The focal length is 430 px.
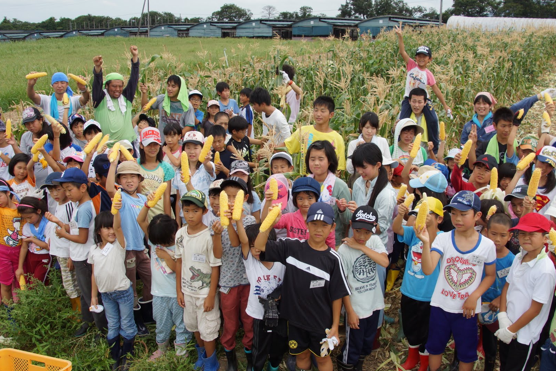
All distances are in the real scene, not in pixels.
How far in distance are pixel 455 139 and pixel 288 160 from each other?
14.4 feet

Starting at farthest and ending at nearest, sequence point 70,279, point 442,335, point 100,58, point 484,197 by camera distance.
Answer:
point 100,58 > point 70,279 > point 484,197 > point 442,335

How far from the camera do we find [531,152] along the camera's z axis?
163 inches

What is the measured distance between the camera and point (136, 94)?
10.4 m

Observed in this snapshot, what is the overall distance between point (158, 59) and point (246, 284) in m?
11.3

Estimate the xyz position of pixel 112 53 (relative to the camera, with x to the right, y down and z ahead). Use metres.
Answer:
(-7.35, -5.89, 19.20)

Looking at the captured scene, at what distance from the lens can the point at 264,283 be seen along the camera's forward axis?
368 centimetres

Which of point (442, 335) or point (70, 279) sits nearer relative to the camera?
point (442, 335)

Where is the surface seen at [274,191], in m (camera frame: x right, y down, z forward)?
(-0.03, 0.04, 3.44)

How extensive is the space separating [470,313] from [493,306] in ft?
1.24

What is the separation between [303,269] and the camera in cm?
338

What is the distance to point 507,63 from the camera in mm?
9159

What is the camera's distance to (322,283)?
11.0 feet

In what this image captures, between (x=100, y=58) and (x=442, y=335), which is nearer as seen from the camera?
(x=442, y=335)

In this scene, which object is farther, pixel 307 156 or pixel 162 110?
pixel 162 110

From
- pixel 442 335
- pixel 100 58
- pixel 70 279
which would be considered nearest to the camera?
pixel 442 335

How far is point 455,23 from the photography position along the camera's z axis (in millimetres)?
29591

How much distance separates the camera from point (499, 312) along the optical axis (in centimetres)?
326

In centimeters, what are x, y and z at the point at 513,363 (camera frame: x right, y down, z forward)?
(180, 136, 319)

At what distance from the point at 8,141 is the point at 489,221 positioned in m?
5.71

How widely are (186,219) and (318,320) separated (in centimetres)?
143

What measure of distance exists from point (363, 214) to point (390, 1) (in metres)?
68.2

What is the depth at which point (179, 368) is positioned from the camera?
12.6ft
